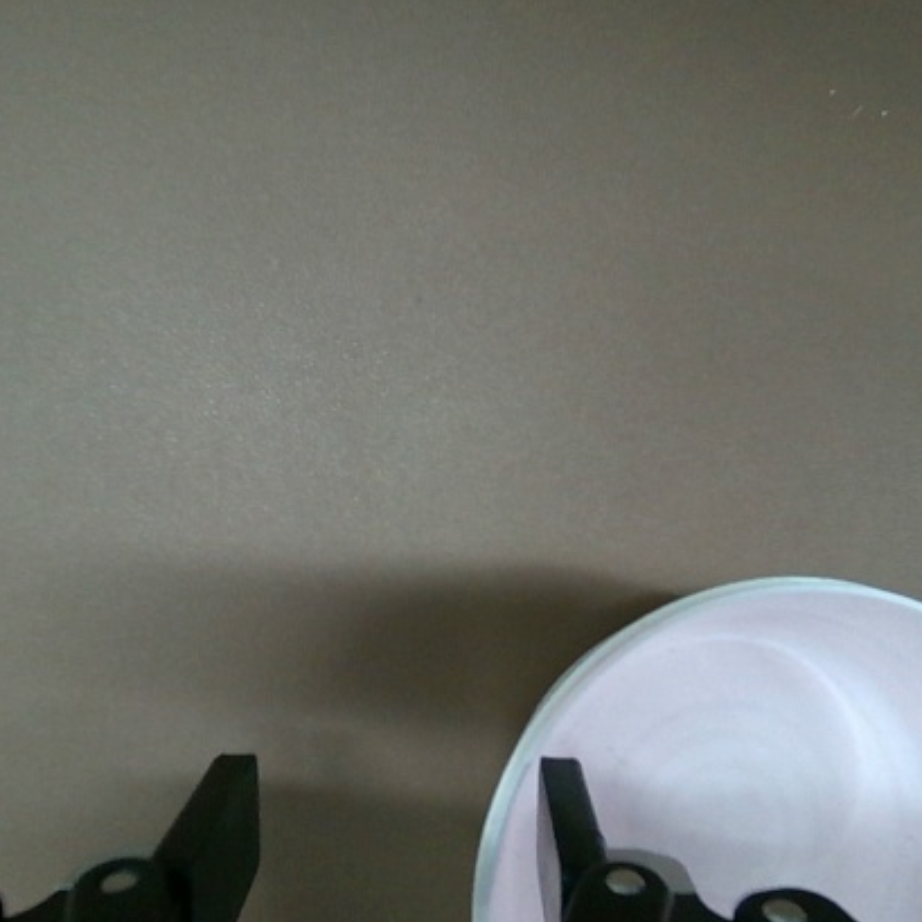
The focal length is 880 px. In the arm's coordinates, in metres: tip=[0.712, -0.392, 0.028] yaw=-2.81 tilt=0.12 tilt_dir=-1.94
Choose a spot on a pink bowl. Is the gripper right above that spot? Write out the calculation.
Pink bowl: pixel (853, 796)
Where the gripper would land: (394, 745)
Offset right in the picture ≈ 0.103 m
Offset up in the picture ≈ -0.013 m
Picture right, in the arm's axes = (cos(yaw), sin(yaw)) = (cos(-2.81), sin(-2.81)) = (-0.946, -0.326)
Picture up, in the arm's axes = (-sin(yaw), cos(yaw)) = (0.326, -0.946)
Move = offset right · picture right + offset up · picture up = 0.103 · (-0.946, -0.326) + (-0.013) · (0.326, -0.946) = (-0.102, -0.021) m
Target = tip + move = (0.712, -0.392) + (-0.102, -0.021) = (0.610, -0.413) m
Distance to move = √((-0.102)² + (-0.021)²) = 0.104 m
Lined up (within 0.02 m)? 0.104 ≥ 0.02, so no
